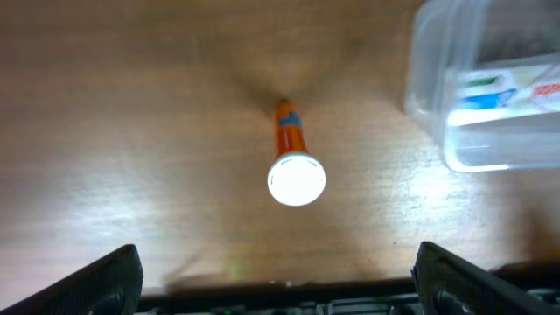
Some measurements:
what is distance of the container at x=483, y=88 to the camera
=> 25.4 centimetres
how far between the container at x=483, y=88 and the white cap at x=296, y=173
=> 20.6 centimetres
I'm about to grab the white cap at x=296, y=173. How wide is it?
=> 3.4 centimetres
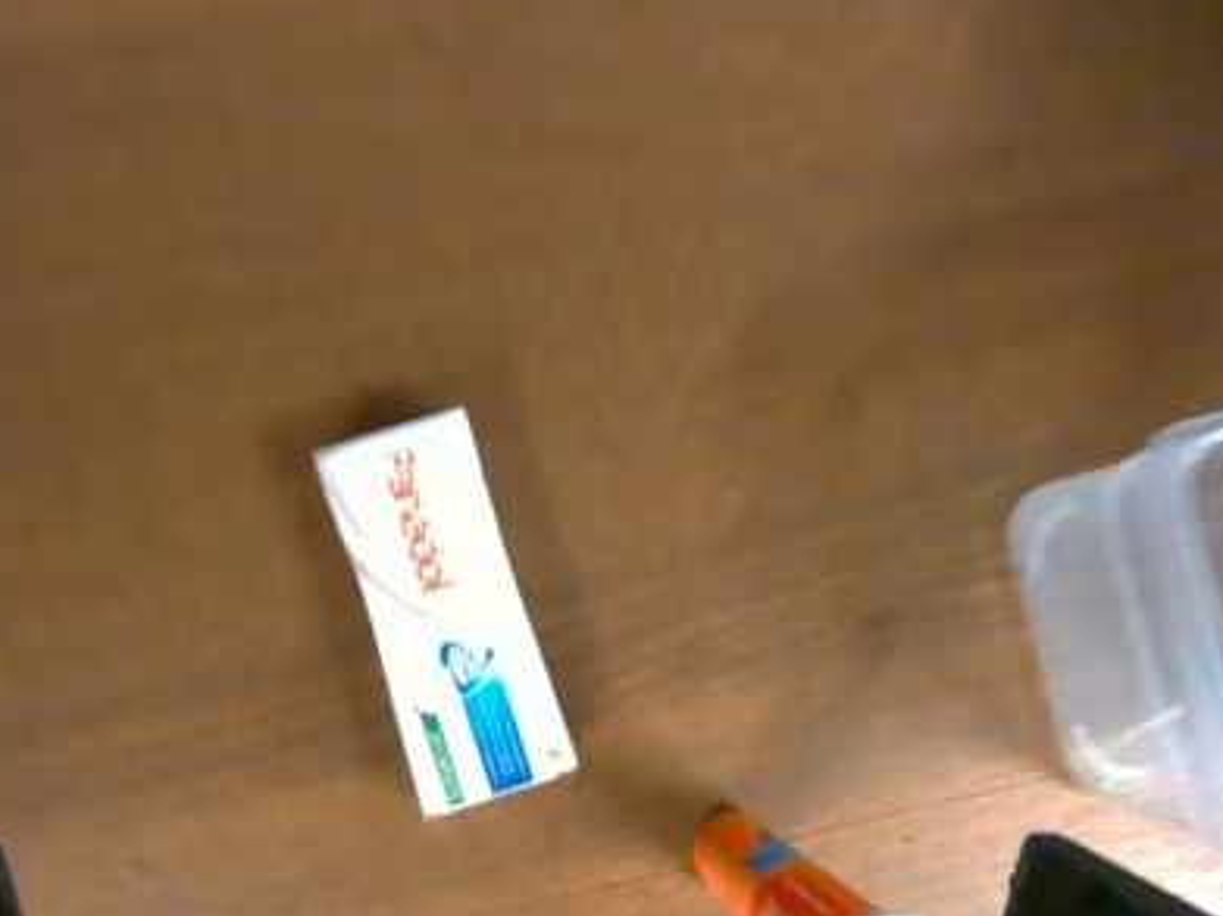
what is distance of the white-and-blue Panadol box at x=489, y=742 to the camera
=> 31.6 centimetres
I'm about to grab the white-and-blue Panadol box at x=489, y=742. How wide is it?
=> 4.6 centimetres
